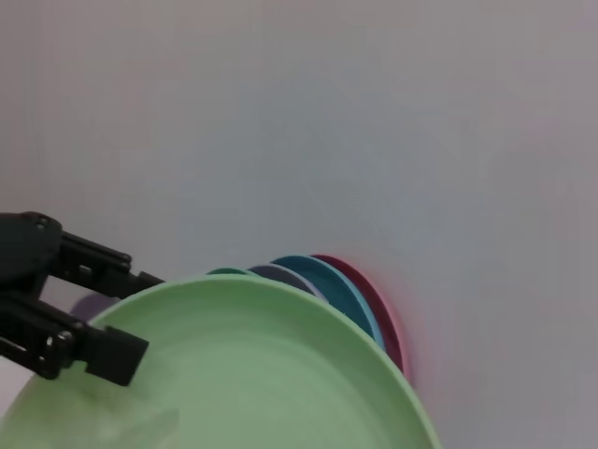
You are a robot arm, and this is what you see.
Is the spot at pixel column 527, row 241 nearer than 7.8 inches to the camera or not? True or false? False
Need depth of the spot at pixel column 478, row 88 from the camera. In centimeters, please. That's 42.2 centimeters.
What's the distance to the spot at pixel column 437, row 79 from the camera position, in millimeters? Maybe 441 millimeters.
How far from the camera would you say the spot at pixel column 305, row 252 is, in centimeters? The depth is 53.9 centimeters.
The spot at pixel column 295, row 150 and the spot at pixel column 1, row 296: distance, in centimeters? Straight line: 31.8 centimeters.
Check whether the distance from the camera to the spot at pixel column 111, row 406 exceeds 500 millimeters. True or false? False
